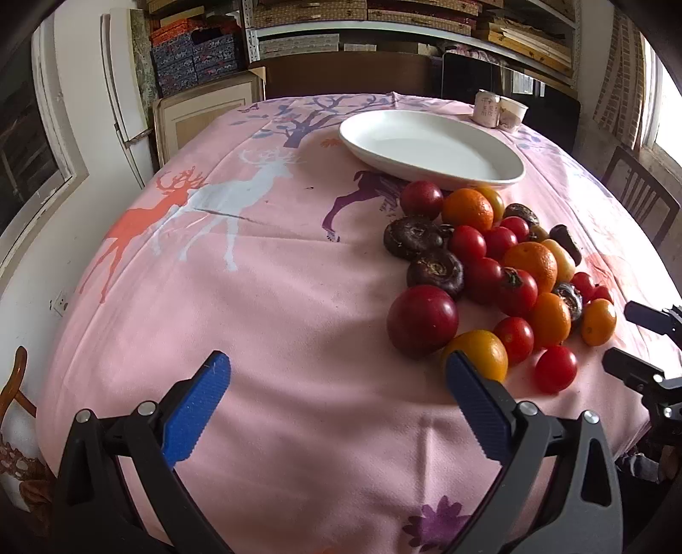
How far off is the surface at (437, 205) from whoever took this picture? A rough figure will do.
Estimated at 21 cm.

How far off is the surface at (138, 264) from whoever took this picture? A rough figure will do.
Estimated at 19 cm.

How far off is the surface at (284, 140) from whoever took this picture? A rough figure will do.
Estimated at 37 cm.

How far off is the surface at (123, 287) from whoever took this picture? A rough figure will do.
Estimated at 17 cm.

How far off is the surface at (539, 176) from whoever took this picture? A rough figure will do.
Estimated at 31 cm.

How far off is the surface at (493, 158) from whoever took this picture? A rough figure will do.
Estimated at 31 cm.

